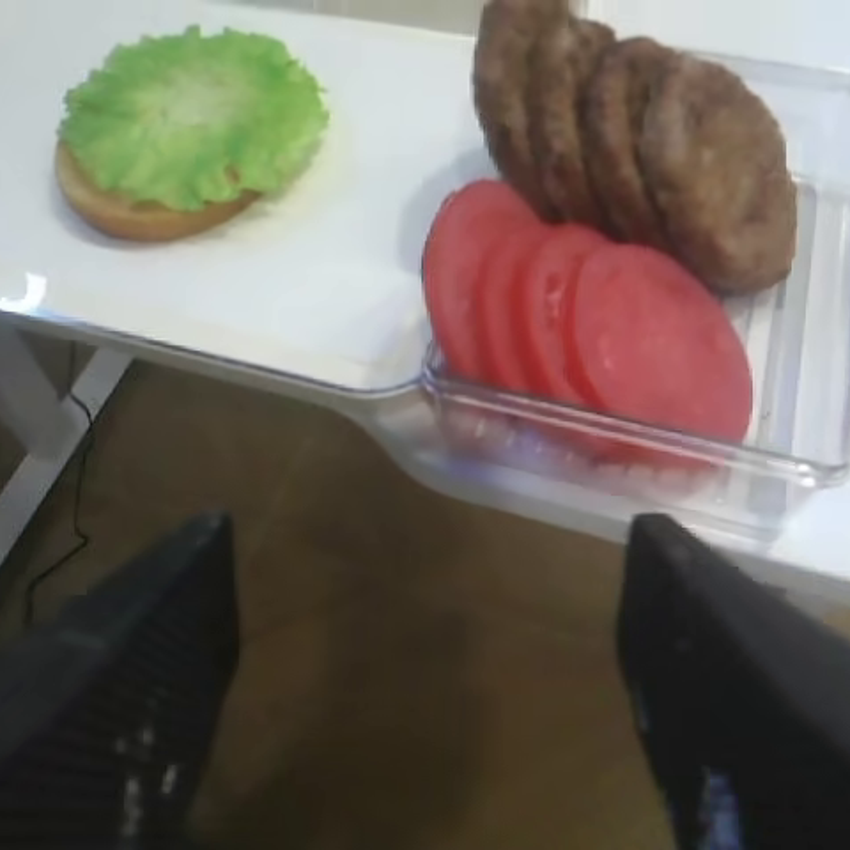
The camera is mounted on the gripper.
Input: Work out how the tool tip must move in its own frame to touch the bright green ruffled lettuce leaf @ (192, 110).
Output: Left by 10.7 centimeters, then up by 4.4 centimeters, then forward by 31.2 centimeters
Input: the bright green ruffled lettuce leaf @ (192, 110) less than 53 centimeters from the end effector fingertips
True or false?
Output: True
